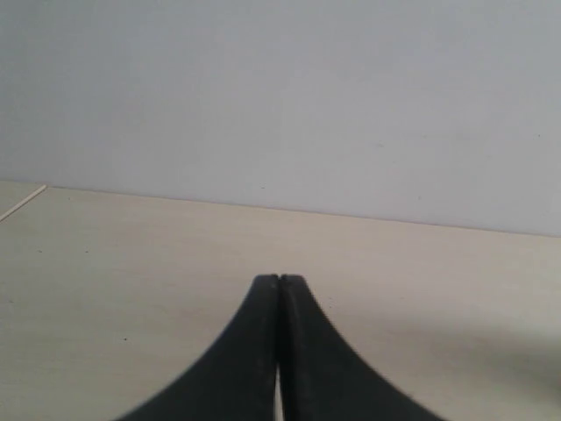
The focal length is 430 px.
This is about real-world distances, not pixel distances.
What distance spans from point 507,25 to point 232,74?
1.204 feet

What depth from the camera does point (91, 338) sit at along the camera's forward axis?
0.407 meters

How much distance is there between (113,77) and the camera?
62.1 centimetres

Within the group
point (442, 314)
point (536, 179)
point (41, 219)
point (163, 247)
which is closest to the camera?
point (442, 314)

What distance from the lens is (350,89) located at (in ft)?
2.005

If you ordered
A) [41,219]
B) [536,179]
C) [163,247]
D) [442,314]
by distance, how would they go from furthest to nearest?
1. [536,179]
2. [41,219]
3. [163,247]
4. [442,314]

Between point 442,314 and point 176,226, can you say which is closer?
point 442,314

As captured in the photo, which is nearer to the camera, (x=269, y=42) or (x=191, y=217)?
(x=269, y=42)

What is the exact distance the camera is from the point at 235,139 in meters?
0.655

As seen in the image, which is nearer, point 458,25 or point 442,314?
point 442,314

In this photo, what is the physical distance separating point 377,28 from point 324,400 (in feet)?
1.897

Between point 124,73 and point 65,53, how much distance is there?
83mm

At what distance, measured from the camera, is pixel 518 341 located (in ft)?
1.487

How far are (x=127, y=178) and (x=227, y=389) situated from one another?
2.209ft

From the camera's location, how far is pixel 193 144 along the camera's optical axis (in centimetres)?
66.2

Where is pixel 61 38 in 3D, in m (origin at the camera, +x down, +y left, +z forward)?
(-0.210, 0.299, 0.600)

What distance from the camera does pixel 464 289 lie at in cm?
53.1

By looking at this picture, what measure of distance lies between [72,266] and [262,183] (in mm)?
296

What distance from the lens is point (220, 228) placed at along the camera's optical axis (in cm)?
62.4

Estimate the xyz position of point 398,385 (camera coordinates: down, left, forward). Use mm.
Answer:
(172, -106, 386)

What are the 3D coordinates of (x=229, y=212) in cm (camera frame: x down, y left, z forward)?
(3.4, 7.8, 67.4)

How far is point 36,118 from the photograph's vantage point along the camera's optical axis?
0.656 meters

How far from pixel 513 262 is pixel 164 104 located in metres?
0.542
